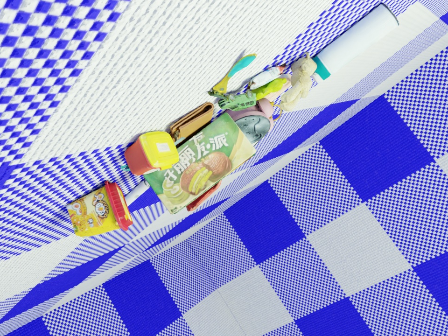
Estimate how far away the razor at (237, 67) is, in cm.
82.0
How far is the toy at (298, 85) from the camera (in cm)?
98.5
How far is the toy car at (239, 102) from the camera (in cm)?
94.2
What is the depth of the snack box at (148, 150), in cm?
88.3
